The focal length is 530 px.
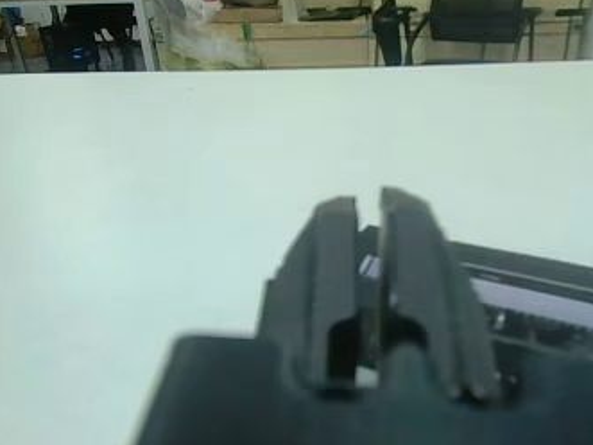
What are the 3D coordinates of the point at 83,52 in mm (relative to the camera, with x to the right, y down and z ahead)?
(-1166, -934, 3174)

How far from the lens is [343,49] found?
2.836 m

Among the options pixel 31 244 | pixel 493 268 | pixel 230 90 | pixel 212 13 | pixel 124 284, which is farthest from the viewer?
pixel 212 13

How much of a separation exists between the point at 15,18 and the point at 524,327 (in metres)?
3.771

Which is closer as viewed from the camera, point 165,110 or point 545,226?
point 545,226

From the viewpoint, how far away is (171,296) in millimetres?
233

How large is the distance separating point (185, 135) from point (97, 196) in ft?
0.409

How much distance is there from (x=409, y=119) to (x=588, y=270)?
315 mm

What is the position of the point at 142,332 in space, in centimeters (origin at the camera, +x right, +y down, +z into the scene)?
(-5.9, 4.3, 21.2)

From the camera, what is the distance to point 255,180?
13.80 inches

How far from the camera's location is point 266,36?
9.593 ft

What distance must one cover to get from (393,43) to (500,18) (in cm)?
53.5

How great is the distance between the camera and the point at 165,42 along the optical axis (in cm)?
294.8

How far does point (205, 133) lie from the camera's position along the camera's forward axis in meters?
0.455

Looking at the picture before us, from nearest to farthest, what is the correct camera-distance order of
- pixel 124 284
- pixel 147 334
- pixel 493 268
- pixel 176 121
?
pixel 493 268
pixel 147 334
pixel 124 284
pixel 176 121

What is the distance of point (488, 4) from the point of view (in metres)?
2.465

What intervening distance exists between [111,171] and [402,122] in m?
0.232

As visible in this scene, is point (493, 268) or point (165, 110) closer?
point (493, 268)

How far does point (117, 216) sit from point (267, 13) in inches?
110.24

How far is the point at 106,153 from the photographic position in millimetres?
422

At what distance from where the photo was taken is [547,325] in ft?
0.468

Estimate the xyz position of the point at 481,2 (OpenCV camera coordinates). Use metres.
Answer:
(0.876, -1.046, 2.469)

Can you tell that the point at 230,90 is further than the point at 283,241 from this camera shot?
Yes
